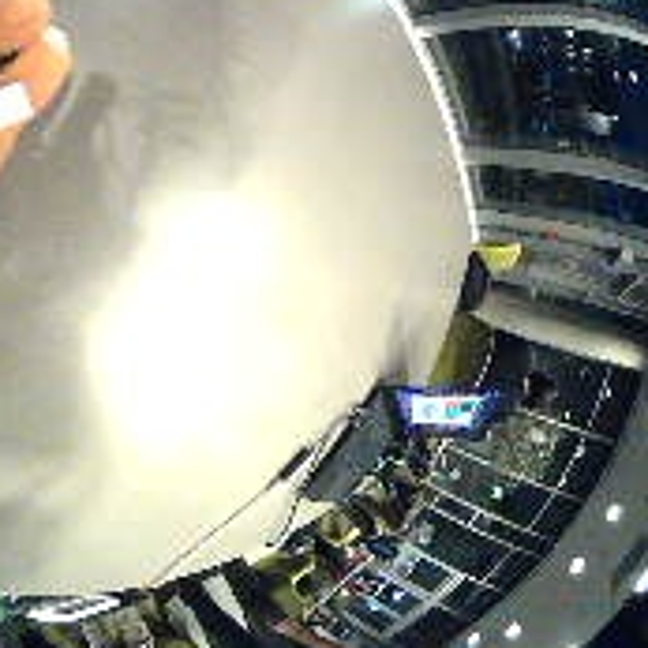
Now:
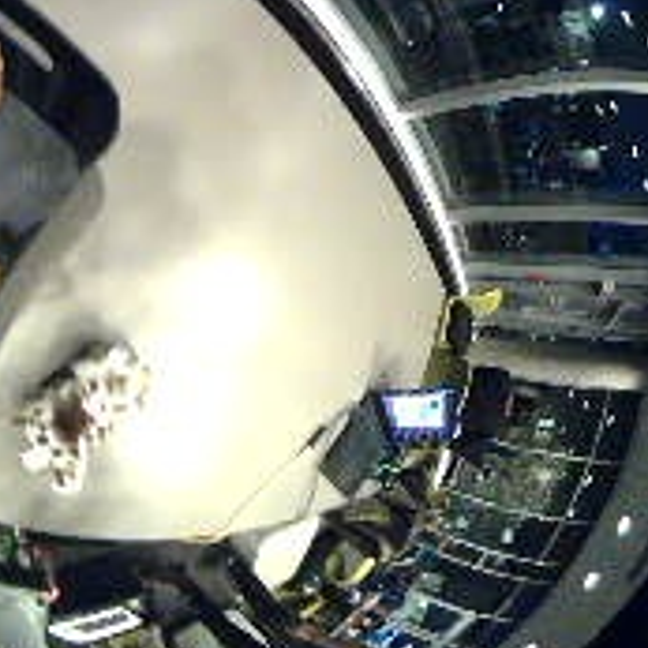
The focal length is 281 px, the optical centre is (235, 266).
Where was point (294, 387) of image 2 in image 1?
[246, 411]
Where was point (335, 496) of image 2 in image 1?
[320, 507]
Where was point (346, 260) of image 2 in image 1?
[355, 170]
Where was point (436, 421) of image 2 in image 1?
[464, 420]
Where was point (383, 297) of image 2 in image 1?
[410, 242]
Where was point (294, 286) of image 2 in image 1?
[235, 214]
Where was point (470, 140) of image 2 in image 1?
[487, 76]
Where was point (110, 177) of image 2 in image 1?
out of view
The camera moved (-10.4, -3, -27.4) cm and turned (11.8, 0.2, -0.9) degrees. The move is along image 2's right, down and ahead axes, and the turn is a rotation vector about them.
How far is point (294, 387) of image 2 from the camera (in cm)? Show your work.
In image 1: (246, 411)
Lens distortion: too large to triangulate
Estimated depth ~ 50.7 cm
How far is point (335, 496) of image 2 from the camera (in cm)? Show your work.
In image 1: (320, 507)
Lens distortion: too large to triangulate
Estimated depth ~ 66.2 cm
